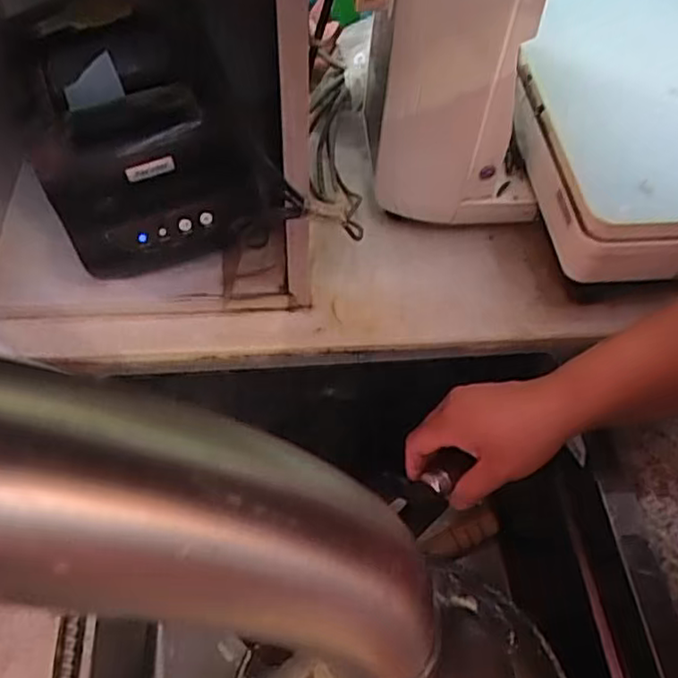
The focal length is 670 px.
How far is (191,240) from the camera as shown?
51.7cm

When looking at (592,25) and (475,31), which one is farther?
(592,25)

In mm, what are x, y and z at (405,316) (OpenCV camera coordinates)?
(54, -19, 544)

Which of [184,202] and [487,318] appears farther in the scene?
[487,318]

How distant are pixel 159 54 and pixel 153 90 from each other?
0.148 ft

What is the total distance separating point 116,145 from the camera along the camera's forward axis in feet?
1.491

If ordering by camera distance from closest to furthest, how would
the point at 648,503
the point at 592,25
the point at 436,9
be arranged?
the point at 436,9
the point at 648,503
the point at 592,25

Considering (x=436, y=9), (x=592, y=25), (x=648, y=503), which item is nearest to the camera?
(x=436, y=9)

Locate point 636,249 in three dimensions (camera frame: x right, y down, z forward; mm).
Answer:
(208, -63, 463)

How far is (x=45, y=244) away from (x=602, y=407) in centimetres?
46.5

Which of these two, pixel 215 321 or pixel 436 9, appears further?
pixel 215 321

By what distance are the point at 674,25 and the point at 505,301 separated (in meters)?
0.279

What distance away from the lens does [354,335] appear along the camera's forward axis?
1.754ft

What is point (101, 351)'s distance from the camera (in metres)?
0.528

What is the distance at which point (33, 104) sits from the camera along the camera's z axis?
1.555 ft

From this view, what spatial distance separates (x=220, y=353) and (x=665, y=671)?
37.4 centimetres

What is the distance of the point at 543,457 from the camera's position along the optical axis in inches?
17.42

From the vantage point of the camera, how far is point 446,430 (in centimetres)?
46.1

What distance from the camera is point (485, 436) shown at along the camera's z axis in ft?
1.473

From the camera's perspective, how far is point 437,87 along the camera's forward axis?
46.2cm

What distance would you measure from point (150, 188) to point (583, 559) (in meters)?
0.530

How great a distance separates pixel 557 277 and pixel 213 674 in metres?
0.469

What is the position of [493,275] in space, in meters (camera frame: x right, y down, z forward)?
(0.131, -0.054, 0.566)
